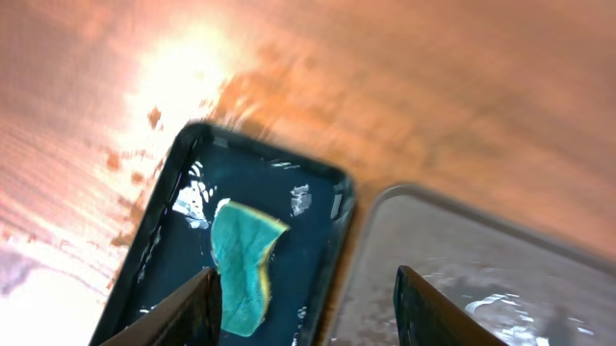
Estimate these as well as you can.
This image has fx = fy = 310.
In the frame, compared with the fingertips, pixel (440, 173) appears higher.
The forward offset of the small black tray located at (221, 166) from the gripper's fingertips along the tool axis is 237 millimetres.
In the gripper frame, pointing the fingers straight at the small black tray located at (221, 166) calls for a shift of 94 millimetres left and 71 millimetres down.
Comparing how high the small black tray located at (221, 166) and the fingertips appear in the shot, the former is higher.
